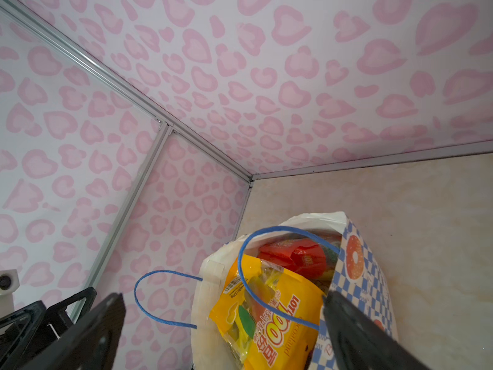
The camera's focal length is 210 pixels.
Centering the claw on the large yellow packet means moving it 0.062 m to the right and 0.191 m down.
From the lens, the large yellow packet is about 0.258 m away.
